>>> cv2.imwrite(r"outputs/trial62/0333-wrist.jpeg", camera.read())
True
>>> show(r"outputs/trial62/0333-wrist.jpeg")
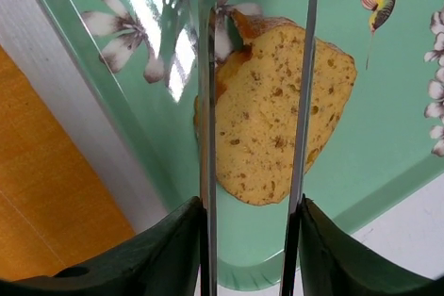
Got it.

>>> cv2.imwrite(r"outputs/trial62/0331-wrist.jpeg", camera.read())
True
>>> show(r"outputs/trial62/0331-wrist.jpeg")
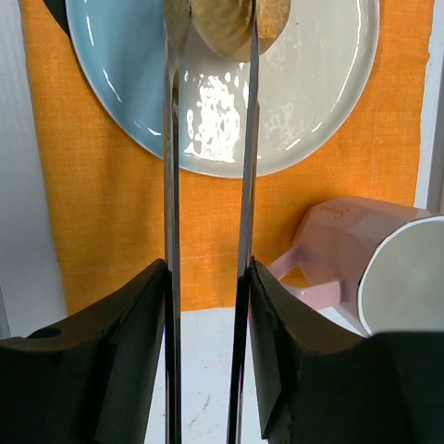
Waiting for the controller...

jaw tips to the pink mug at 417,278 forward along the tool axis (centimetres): 3.4
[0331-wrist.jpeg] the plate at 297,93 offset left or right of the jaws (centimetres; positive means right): 5.9
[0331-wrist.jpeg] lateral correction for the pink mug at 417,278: right
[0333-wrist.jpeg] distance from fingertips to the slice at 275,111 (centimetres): 9.0
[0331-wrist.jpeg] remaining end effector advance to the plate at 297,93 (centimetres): 15.9
